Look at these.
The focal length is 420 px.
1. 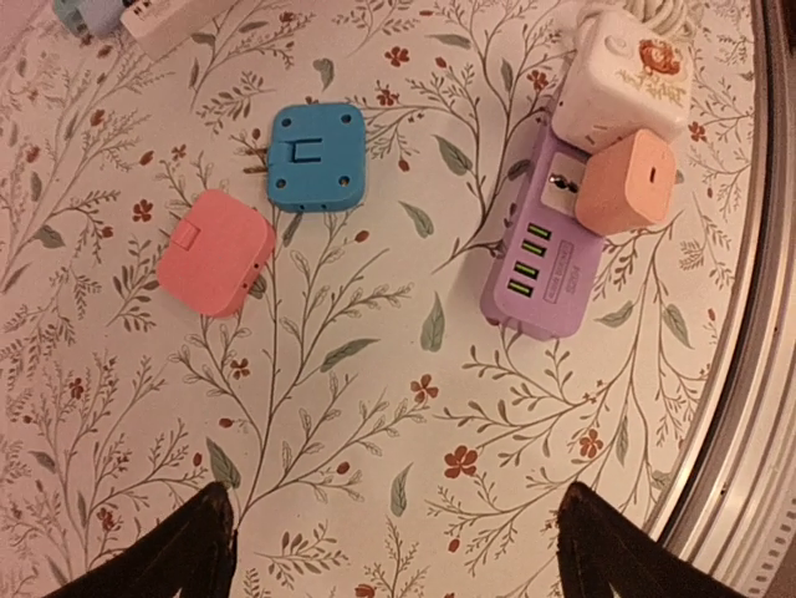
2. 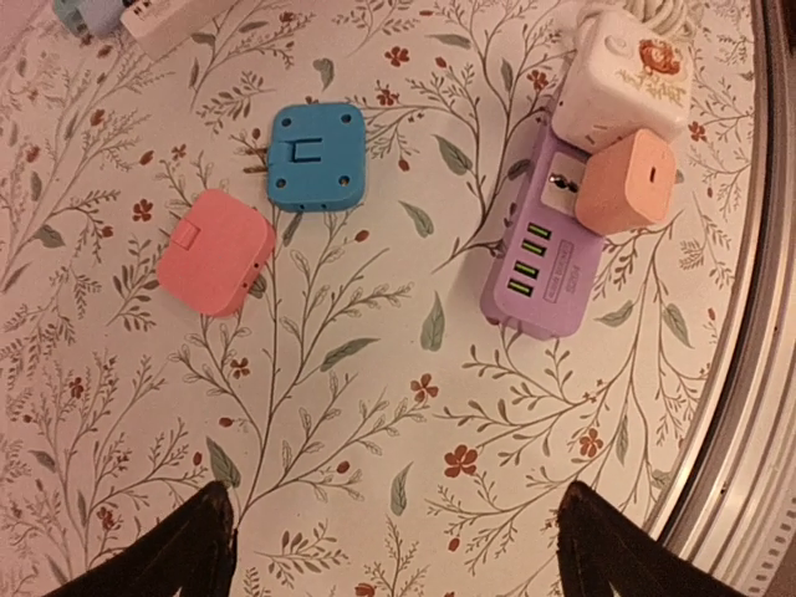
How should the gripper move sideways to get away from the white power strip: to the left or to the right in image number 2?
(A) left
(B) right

(B) right

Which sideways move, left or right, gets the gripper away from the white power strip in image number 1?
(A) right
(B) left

(A) right

